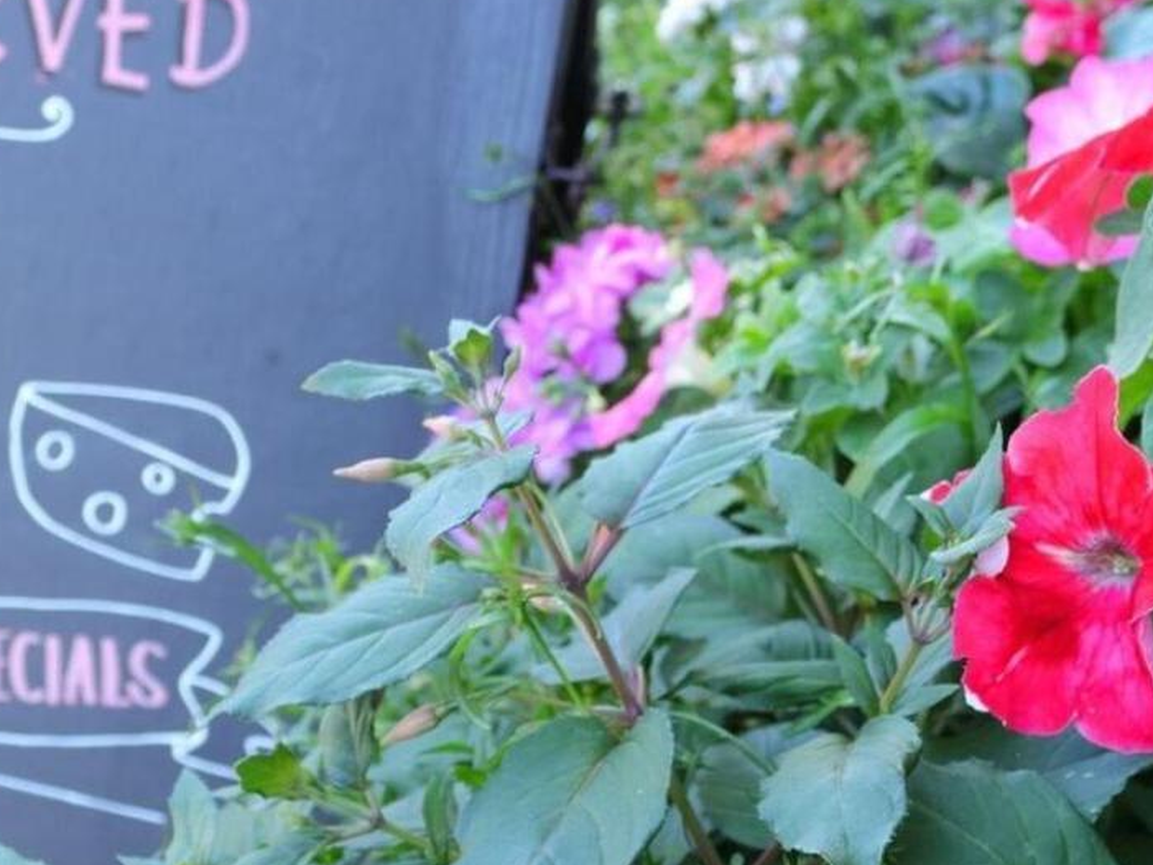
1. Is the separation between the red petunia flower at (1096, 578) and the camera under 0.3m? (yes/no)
No.
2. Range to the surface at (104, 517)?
0.908m.
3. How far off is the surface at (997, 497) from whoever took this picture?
0.636m.
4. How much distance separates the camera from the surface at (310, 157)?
0.885m.
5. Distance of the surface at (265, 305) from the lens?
0.891m.
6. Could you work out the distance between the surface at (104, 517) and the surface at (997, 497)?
0.334m.
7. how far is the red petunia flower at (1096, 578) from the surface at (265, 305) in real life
0.324m.
